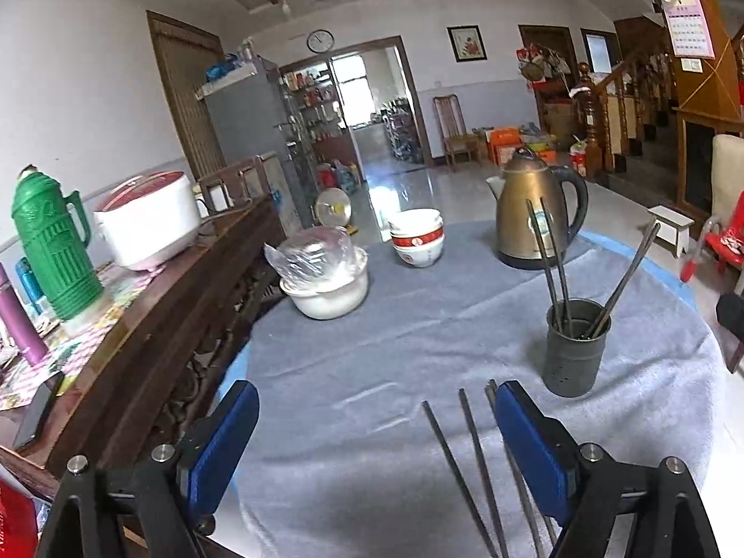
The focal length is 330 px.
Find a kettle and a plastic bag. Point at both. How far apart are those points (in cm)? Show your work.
Kettle: at (529, 178), depth ≈ 53.7 cm
Plastic bag: at (319, 256), depth ≈ 57.7 cm
Offset across the image ≈ 41.0 cm
Depth offset = 57.7 − 53.7 = 4.0 cm
Distance = √(offset across the image² + depth offset²) = √(41.0² + 4.0²) = 41.2 cm
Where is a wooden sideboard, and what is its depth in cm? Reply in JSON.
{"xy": [154, 376], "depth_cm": 39.6}
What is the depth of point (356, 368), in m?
0.505
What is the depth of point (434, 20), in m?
3.370
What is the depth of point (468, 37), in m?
3.490
